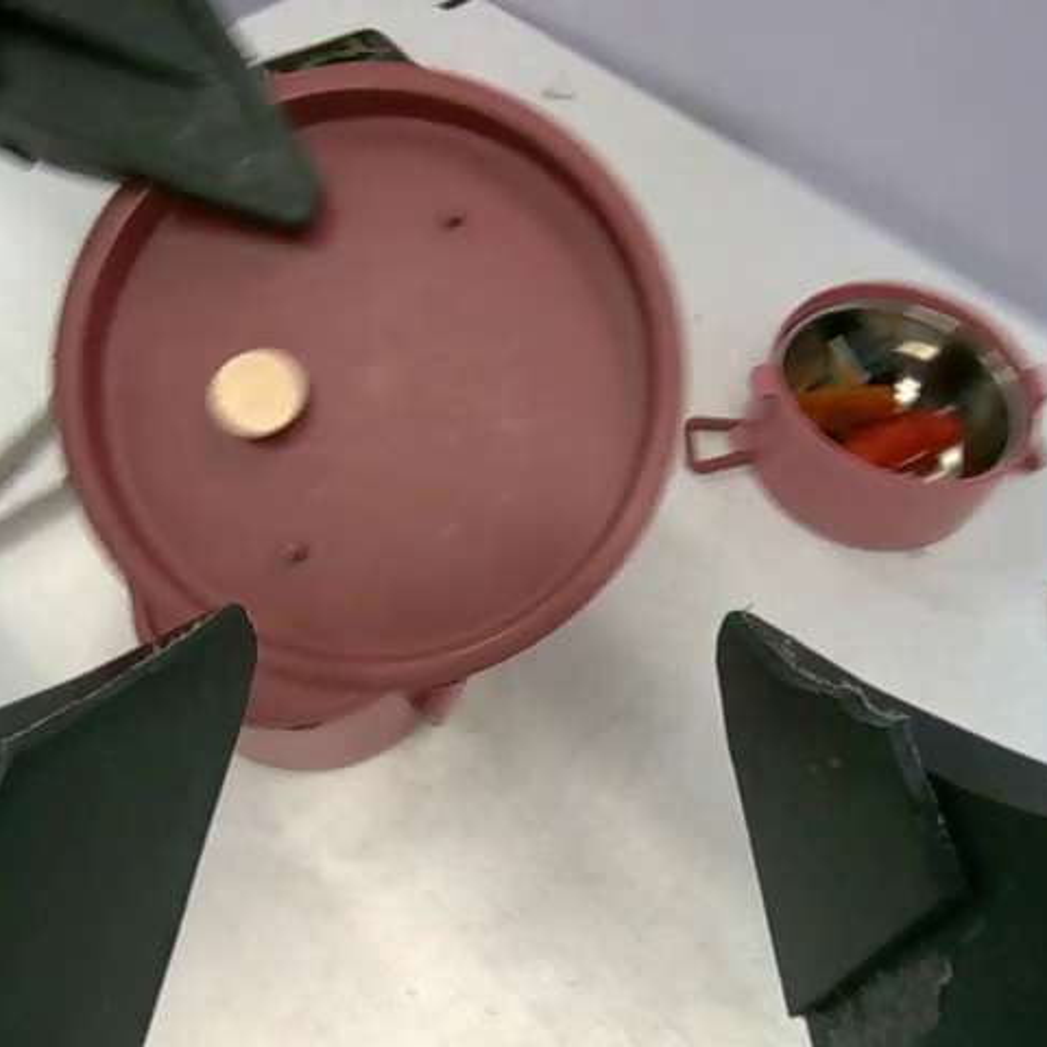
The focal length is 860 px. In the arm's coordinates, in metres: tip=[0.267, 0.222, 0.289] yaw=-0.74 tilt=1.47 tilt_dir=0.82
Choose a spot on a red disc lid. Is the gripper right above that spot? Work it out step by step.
Red disc lid: pixel (472, 306)
Spot straight below the gripper: (478, 911)
Error right in the picture ≈ -0.005 m
Error up in the picture ≈ 0.087 m
Picture right, in the arm's axes = (cos(yaw), sin(yaw)) = (cos(-0.74), sin(-0.74)) = (0.738, -0.674)
Picture up, in the arm's axes = (-sin(yaw), cos(yaw)) = (0.674, 0.738)
Move = error right * picture right + error up * picture up = -0.005 * (0.738, -0.674) + 0.087 * (0.674, 0.738) = (0.055, 0.068) m
Goal = tip + move = (0.267, 0.222) + (0.055, 0.068) = (0.322, 0.290) m
Length of the move = sqrt(0.055^2 + 0.068^2) = 0.087 m
Lined up (within 0.02 m)? 0.087 >= 0.02, so no
